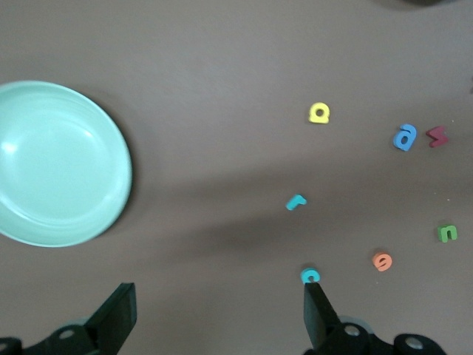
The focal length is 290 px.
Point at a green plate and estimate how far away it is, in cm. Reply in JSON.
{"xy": [66, 162], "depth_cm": 35.6}
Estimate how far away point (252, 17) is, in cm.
35.0
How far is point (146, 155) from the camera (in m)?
0.370
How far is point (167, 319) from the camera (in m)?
0.412
